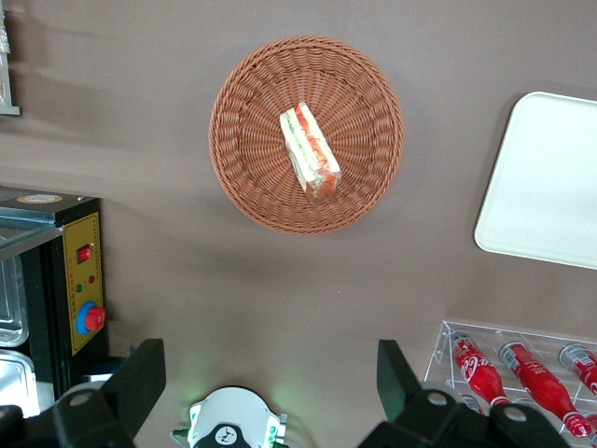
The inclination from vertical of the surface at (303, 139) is 42°.
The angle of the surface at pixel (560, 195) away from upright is 90°.
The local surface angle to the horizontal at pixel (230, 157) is 60°.
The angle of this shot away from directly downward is 16°.
